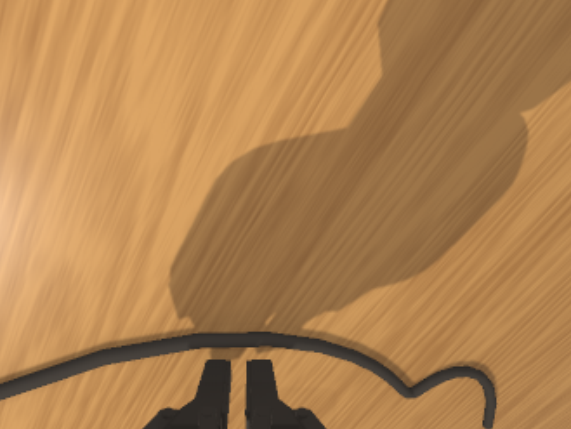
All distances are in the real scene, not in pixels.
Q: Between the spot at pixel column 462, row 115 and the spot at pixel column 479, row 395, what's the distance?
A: about 0.212 metres
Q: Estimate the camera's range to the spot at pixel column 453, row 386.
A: about 0.256 metres
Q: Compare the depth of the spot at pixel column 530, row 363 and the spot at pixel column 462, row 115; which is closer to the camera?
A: the spot at pixel column 462, row 115
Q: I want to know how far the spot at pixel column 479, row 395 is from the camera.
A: about 0.273 metres
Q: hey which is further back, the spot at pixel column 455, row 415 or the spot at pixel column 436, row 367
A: the spot at pixel column 455, row 415
